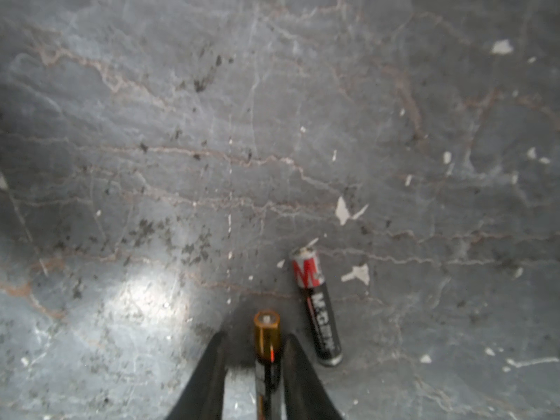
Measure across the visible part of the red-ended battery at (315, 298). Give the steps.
Real size ≈ 4.3 cm
Opposite edges: (302, 248), (334, 365)
Apparent size = √((334 − 302)² + (365 − 248)²) = 121 px
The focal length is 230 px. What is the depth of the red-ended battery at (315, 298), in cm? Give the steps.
Depth = focal length × real size ÷ apparent size = 230 × 4.3 ÷ 121 = 8.2 cm
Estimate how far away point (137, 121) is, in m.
0.085
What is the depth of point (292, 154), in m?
0.087
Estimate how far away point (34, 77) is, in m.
0.083
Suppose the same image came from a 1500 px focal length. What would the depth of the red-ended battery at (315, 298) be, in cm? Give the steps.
Depth = focal length × real size ÷ apparent size = 1500 × 4.3 ÷ 121 = 53.3 cm
